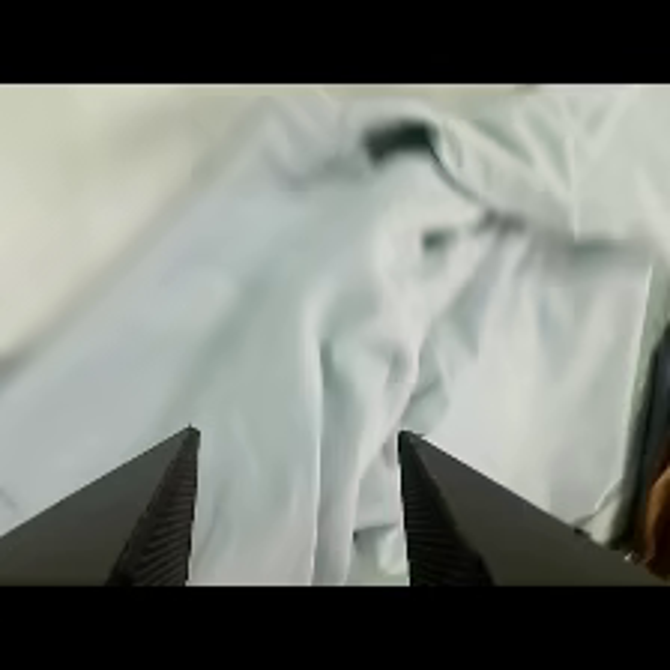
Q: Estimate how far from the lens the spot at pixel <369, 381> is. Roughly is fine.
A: I'd estimate 36 cm.
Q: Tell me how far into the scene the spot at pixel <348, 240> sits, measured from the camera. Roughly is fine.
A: Looks like 32 cm.
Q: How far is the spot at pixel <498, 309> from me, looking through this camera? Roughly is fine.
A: I'd estimate 43 cm.
